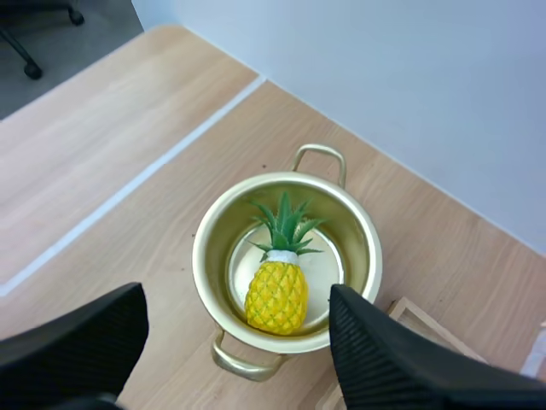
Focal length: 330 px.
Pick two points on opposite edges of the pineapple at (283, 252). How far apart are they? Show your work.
True size ≈ 13.0 cm
Edge pixels: (278, 333), (288, 197)
Size in the image = √((288 - 278)² + (333 - 197)²) = 136 px
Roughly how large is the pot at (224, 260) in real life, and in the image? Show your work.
True size ≈ 16.1 cm
Edge pixels: (205, 305), (368, 217)
Size in the image = √((368 - 205)² + (305 - 217)²) = 185 px
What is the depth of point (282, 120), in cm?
45.1
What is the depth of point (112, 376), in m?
0.093
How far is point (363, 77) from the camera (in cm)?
36.2
